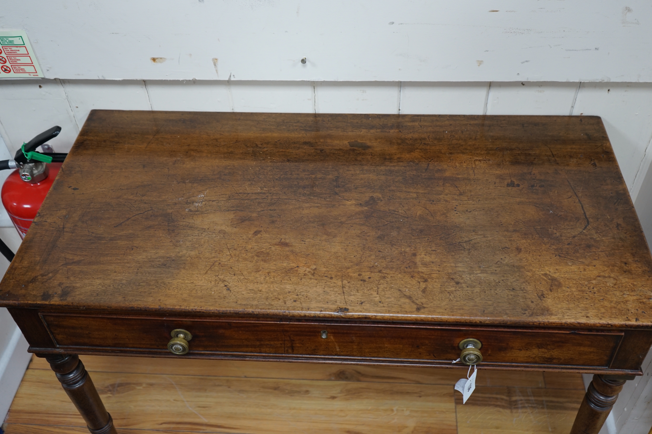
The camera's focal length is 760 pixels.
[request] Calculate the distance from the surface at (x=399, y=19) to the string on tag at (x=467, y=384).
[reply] ~0.61 m
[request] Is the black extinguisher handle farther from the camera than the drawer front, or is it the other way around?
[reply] The black extinguisher handle
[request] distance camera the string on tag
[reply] ~1.16 m
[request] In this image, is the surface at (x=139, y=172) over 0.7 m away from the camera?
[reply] Yes
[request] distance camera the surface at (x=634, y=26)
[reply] ~1.26 m
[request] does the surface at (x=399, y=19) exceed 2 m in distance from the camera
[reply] No
